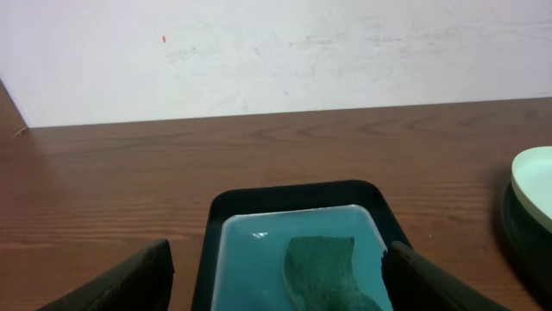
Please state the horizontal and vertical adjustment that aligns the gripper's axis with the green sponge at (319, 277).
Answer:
4 centimetres right, then 12 centimetres down
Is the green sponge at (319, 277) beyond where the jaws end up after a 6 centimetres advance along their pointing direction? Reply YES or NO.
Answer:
YES
